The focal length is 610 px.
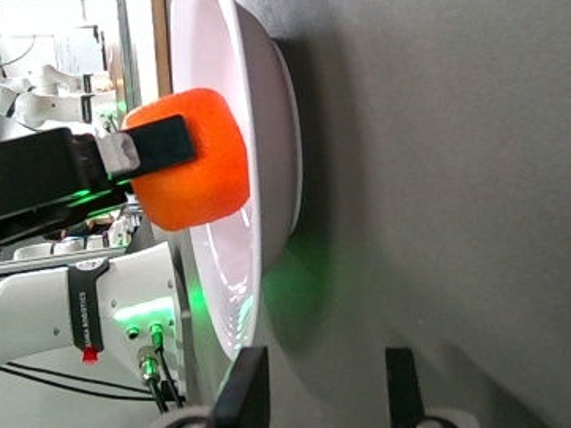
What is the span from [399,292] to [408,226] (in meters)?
0.025

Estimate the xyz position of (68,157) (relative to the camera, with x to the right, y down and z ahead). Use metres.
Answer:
(-0.087, -0.023, 0.256)

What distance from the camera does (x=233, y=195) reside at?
0.286 m

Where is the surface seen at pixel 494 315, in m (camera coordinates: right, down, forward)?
(0.051, 0.025, 0.148)

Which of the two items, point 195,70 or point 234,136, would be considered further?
point 195,70

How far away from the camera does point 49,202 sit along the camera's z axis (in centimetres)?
25.7

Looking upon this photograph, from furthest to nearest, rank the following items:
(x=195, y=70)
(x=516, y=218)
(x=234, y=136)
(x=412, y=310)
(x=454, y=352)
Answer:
(x=195, y=70) > (x=234, y=136) > (x=412, y=310) > (x=454, y=352) > (x=516, y=218)

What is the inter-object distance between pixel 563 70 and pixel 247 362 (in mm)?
99

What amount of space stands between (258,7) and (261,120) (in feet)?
0.358

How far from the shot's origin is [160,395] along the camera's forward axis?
0.843 metres

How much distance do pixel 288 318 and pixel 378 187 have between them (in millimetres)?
150

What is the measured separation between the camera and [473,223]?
15.1 centimetres

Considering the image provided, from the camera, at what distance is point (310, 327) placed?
295 millimetres

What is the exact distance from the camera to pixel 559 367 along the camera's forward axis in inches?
4.99

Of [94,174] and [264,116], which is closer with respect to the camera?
[264,116]

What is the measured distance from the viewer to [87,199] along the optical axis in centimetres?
27.5

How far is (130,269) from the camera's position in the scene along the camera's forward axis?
2.917 feet
